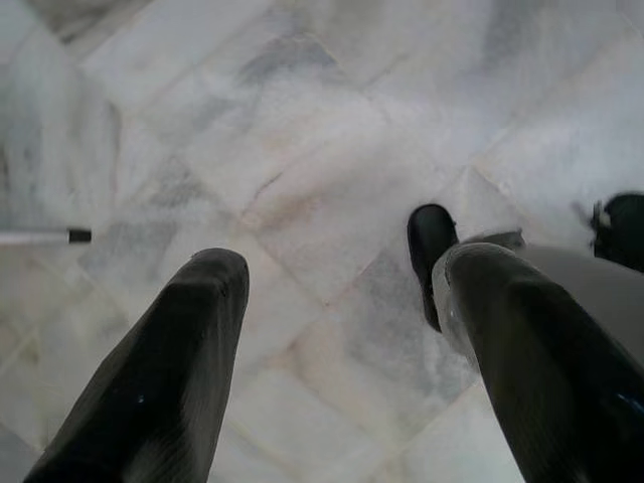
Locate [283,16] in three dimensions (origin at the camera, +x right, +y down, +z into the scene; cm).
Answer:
(-6.4, -34.7, 62.4)

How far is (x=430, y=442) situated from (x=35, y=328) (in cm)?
74.2

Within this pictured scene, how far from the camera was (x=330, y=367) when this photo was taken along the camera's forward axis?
67.9cm

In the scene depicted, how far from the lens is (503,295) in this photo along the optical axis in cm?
7.9

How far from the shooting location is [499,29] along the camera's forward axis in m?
0.59

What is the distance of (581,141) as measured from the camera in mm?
597

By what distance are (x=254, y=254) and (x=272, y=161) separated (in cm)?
15.3

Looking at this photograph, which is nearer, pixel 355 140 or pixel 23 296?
pixel 355 140

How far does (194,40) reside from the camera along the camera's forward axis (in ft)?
2.12

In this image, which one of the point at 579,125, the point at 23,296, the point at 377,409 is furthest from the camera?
the point at 23,296

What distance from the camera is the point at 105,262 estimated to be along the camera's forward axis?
2.354 ft

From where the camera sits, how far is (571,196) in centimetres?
60.7

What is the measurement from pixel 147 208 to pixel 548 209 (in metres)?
0.64

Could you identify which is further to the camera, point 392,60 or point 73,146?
point 73,146

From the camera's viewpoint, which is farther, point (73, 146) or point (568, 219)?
point (73, 146)

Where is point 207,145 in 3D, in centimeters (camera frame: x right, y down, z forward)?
(-19.0, -15.8, 66.3)

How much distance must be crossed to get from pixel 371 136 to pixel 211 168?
26.3 centimetres

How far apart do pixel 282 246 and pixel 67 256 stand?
39.5cm

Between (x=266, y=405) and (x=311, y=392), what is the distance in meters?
0.08

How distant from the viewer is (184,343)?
0.06 m

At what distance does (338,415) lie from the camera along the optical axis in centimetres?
68.7

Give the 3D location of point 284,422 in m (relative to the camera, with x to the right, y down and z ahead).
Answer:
(-0.070, 0.308, 0.701)

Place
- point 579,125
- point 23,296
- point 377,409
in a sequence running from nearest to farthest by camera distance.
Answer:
point 579,125, point 377,409, point 23,296
